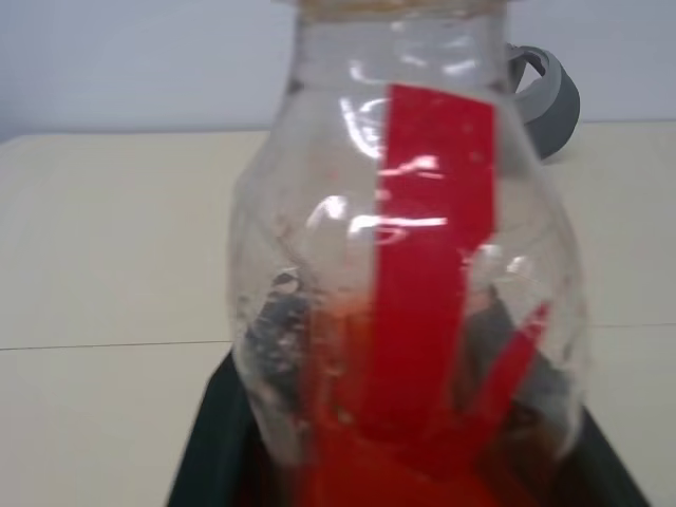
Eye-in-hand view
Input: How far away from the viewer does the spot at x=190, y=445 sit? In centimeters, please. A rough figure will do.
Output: 6 cm
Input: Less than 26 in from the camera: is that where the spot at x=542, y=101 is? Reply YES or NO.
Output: YES
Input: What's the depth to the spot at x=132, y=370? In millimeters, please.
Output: 193 mm
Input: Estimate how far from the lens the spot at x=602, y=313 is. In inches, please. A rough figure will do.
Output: 8 in
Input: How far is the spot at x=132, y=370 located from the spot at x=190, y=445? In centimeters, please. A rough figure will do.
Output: 15 cm
